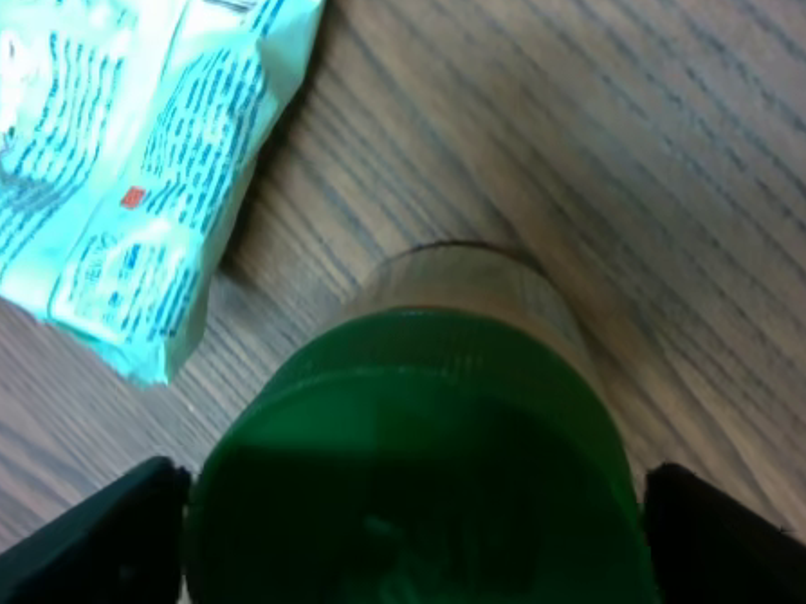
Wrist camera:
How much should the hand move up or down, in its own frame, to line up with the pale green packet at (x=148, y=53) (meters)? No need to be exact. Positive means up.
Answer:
0.06
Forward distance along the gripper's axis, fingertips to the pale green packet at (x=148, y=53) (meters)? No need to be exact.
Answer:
0.07
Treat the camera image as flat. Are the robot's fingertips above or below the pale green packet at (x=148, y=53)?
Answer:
below
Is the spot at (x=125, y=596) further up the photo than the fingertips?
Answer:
no
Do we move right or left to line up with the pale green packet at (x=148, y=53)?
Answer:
left
